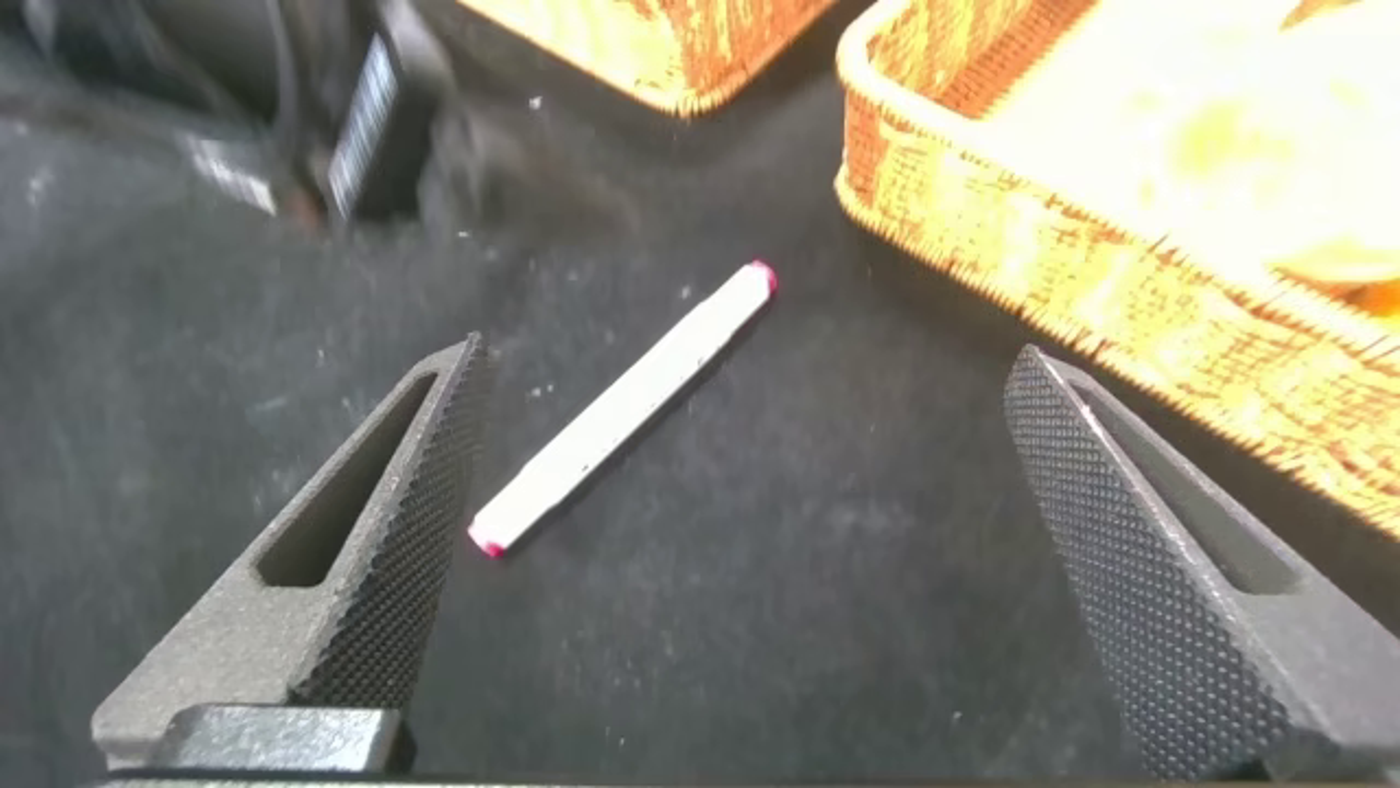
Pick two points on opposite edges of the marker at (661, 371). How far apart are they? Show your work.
Actual size ≈ 15.0 cm
Edges: (480, 543), (769, 269)
Size in the image = √((769 − 480)² + (543 − 269)²) = 398 px
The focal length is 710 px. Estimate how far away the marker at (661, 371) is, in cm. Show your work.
Distance = focal length × actual size / size in the image = 710 × 15.0 / 398 = 26.8 cm
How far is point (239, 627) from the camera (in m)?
0.077
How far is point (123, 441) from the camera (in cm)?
31.1
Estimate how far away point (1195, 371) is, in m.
0.225
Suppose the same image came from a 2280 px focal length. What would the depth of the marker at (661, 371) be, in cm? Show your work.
Distance = focal length × actual size / size in the image = 2280 × 15.0 / 398 = 85.9 cm
